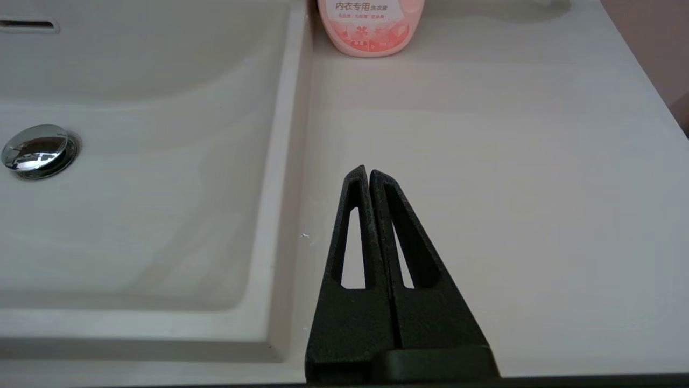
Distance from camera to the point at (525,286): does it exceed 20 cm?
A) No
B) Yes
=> B
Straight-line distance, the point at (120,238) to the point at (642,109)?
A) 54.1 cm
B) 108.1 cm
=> A
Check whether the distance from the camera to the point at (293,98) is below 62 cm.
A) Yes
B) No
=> A
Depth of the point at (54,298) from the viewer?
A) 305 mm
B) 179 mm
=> A
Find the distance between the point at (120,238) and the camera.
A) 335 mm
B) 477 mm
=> A
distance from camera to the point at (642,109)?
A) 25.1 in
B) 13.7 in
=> B
